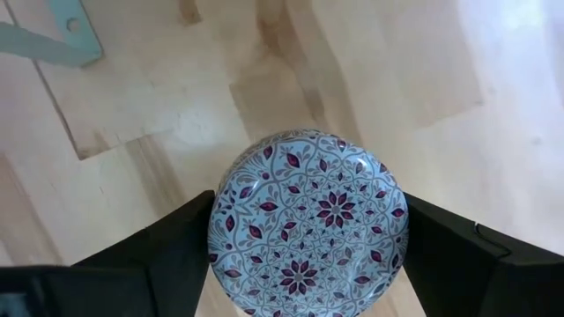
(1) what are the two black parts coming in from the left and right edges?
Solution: gripper fingers
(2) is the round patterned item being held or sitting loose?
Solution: being held
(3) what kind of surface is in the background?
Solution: It's a light wood surface with visible grain.
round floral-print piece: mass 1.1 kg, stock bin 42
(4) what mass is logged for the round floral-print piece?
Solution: Its logged mass is 1.1 kg.
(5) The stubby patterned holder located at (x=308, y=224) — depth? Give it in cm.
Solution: about 8.4cm
